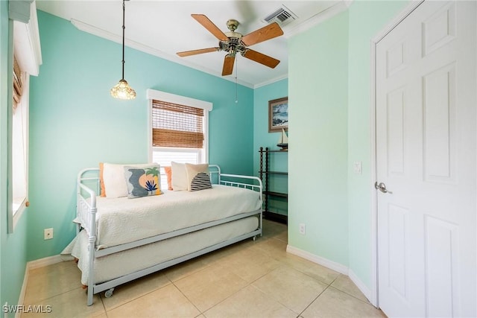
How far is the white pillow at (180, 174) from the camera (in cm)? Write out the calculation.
Opposite edges: (179, 162), (179, 190)
True size: about 37.6 cm
Size in the image = 190 - 162 = 28 px
Focal length: about 200 px
Distance from the camera = focal length * true size / size in the image = 200 * 37.6 / 28 = 268.6 cm
